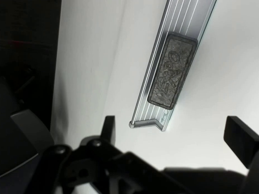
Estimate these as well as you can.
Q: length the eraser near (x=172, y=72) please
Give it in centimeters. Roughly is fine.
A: I'd put the eraser near (x=172, y=72) at 13 cm.
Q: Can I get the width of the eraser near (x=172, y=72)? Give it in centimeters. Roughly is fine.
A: That'd be about 5 cm.
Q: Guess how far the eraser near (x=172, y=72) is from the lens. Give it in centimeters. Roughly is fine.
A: It's roughly 35 cm from the lens.
